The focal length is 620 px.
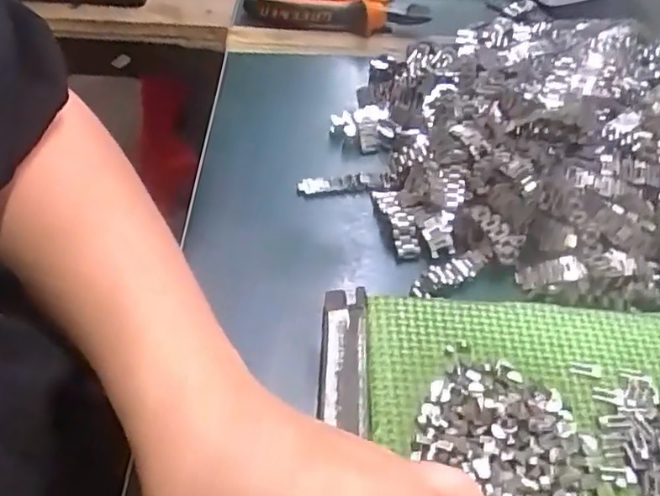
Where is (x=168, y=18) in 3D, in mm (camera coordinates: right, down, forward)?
(-144, -206, 539)

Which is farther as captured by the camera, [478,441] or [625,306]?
[625,306]

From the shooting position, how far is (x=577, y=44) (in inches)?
17.00

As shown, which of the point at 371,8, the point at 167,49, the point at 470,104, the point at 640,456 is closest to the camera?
the point at 640,456

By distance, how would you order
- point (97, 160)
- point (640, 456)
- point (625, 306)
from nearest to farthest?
point (640, 456)
point (97, 160)
point (625, 306)

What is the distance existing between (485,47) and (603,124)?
130 millimetres

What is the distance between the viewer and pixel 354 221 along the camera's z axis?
1.172ft

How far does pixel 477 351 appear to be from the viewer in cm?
29.0

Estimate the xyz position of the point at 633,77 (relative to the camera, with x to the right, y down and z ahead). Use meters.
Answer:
(0.191, -0.108, 0.398)

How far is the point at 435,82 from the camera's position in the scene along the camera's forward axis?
427 millimetres

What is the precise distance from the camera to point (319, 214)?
1.176 ft

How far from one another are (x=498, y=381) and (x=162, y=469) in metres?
0.15

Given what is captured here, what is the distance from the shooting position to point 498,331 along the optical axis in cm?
30.0

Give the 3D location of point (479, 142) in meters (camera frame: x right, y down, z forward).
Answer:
(0.085, -0.060, 0.356)

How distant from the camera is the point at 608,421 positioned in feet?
0.89

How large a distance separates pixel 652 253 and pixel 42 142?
0.31 metres

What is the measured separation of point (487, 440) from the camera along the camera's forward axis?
0.26 meters

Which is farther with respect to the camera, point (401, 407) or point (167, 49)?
point (167, 49)

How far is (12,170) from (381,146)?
225 mm

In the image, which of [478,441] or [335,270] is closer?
[478,441]

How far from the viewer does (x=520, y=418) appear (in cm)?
25.9

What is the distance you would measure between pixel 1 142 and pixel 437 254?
21.9 centimetres

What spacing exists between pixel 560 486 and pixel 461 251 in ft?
0.42
